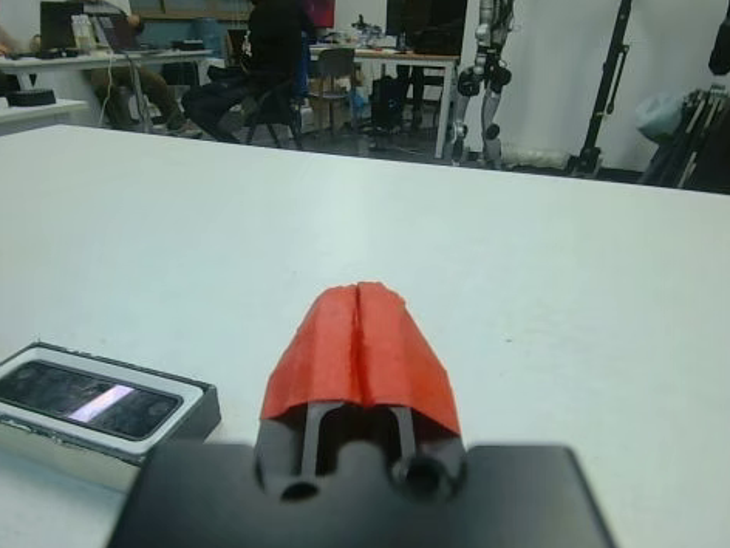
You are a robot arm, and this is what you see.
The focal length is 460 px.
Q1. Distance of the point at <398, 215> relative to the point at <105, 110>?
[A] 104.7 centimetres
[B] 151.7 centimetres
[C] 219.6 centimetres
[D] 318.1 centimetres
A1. D

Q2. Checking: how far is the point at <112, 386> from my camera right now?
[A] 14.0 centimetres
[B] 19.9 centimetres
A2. B

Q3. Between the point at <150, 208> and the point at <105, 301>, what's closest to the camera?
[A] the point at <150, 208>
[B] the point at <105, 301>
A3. B

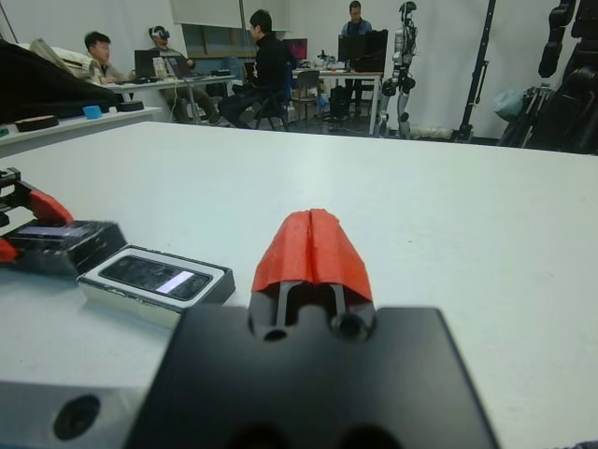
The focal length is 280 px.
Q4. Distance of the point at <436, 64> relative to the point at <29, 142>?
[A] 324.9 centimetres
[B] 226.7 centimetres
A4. A

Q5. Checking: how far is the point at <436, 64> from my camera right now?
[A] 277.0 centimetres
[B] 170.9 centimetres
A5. A

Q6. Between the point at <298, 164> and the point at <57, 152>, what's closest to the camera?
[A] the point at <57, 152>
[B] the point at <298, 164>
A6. B

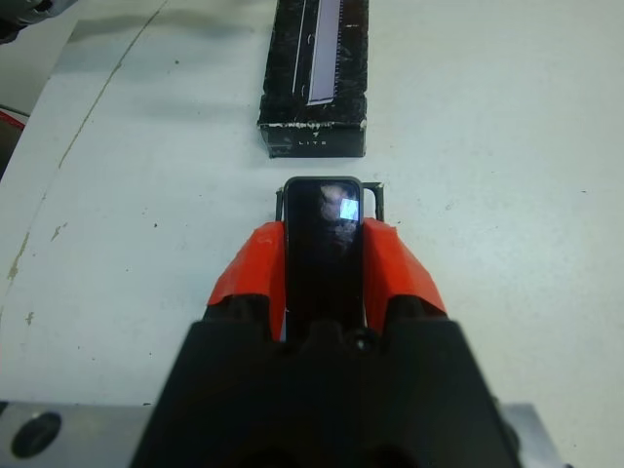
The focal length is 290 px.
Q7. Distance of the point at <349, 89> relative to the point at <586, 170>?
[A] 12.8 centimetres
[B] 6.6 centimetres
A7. A

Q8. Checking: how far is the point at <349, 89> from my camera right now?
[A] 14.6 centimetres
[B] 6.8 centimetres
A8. A

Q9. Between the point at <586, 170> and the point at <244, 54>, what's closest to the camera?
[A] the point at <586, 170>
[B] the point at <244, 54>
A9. A

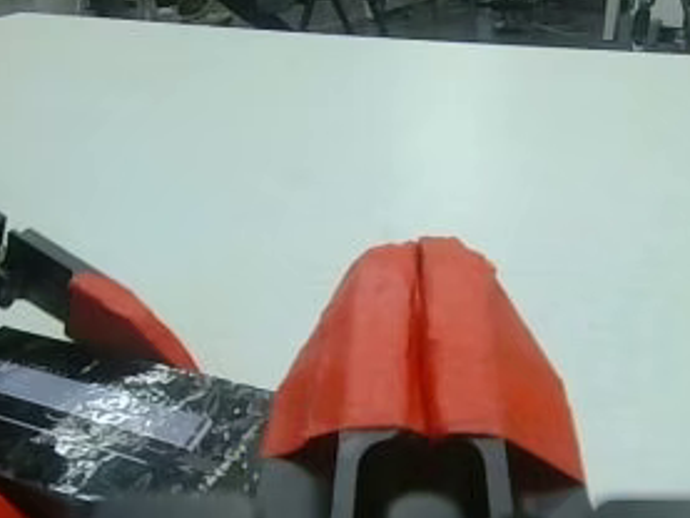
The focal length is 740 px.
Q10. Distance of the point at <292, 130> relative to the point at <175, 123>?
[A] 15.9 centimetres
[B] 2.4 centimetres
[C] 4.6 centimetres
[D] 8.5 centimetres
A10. D

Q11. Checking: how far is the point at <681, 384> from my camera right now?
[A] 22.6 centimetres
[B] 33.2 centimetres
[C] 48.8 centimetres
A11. A

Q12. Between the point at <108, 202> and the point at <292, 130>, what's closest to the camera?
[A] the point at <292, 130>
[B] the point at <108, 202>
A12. B

